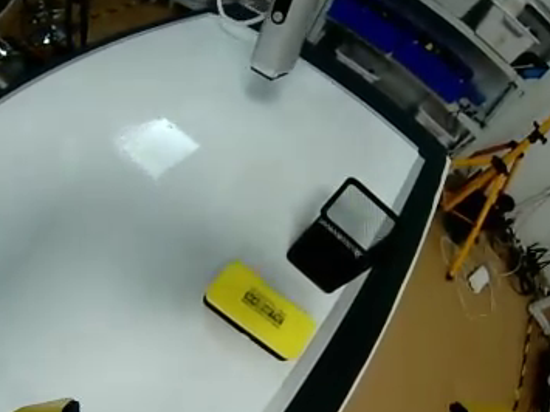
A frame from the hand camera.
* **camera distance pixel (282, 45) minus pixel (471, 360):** -99.6cm
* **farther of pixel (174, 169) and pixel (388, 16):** pixel (388, 16)
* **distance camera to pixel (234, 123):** 47.7cm
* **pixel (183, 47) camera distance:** 56.0cm
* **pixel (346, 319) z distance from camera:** 36.4cm
